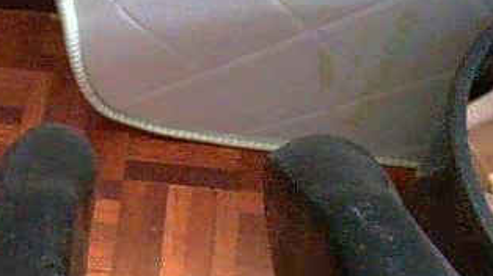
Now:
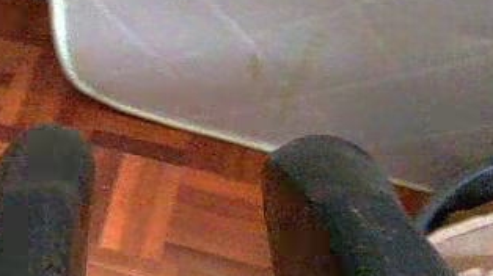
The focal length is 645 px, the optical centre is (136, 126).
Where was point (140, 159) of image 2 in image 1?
[187, 188]
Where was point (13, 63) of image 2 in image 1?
[23, 95]
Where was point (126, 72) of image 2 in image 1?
[160, 91]
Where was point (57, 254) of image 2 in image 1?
on the gripper
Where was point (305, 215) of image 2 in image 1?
on the gripper
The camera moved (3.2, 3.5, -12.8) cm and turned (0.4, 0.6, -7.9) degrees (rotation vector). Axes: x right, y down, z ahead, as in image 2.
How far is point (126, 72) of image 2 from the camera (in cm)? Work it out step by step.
In image 1: (160, 91)
Lens distortion: small
Without the rotation = (160, 91) rotated by (-0.4, -0.6, 7.9) degrees = (158, 99)
Shift in x = 158 - 126 = 32 px
Pixels from centre = 158 - 136 = 22 px
Depth = (focal length · move right - pixels from centre · move ahead) / shift = (645 · 3.2 - 22 · (-12.8)) / 32 = (2064 - (-281.6)) / 32 = 2345.6 / 32 = 73.3 cm
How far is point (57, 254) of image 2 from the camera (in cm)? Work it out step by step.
In image 1: it moves with the camera, so can't triangulate
Depth by eye ≈ 6.8 cm
